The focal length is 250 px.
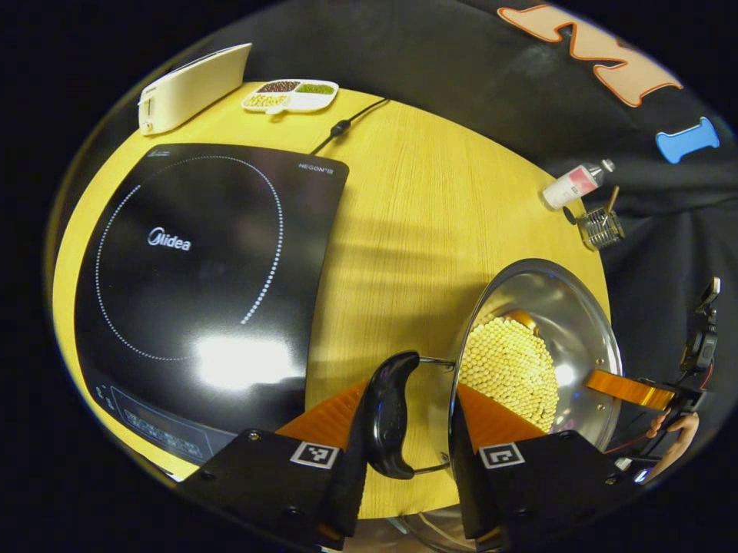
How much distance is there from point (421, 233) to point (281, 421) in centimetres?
25.4

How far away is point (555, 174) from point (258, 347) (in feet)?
2.408

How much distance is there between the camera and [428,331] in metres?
0.241

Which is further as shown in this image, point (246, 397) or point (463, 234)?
point (463, 234)

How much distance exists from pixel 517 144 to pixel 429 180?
1.064 feet

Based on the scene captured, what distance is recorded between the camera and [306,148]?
268 millimetres

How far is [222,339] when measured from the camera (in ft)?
0.469

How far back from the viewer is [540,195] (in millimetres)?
395

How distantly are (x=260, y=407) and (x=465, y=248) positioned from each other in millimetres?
289

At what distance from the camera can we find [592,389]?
0.168 m

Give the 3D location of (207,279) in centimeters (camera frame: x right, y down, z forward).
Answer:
(-11.9, 0.1, 15.0)

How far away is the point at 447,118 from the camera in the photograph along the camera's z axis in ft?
1.270

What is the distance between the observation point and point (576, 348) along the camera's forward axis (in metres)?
0.198

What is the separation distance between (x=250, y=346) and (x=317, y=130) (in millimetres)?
312

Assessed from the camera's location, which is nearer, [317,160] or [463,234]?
[317,160]

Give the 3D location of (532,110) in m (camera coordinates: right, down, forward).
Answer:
(0.299, -0.385, 0.294)

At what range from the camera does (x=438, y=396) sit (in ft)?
0.395

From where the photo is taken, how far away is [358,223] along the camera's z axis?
258 millimetres

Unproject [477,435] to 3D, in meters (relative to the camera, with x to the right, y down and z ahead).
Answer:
(0.040, 0.072, 0.071)

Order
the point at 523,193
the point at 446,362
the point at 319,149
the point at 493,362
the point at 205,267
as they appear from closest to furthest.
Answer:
the point at 446,362 → the point at 205,267 → the point at 493,362 → the point at 319,149 → the point at 523,193

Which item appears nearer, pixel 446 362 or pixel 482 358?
pixel 446 362

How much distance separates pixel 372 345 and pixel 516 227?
0.307m

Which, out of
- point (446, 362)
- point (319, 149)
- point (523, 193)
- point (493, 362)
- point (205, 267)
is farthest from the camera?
point (523, 193)
